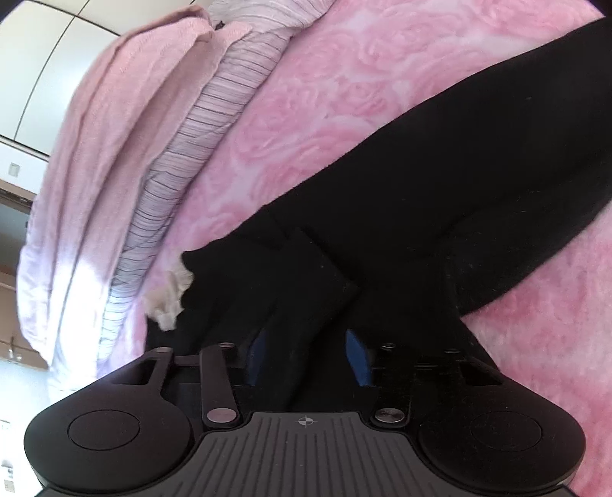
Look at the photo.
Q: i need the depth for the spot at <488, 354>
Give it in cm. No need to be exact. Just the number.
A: 11
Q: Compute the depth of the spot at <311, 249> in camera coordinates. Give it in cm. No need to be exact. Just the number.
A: 18
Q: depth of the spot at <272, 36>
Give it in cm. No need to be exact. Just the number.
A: 29
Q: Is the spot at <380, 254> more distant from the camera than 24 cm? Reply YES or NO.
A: NO
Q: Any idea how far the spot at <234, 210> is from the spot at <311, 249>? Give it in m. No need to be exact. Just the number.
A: 0.16
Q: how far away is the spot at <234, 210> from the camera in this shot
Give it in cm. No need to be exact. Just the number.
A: 30
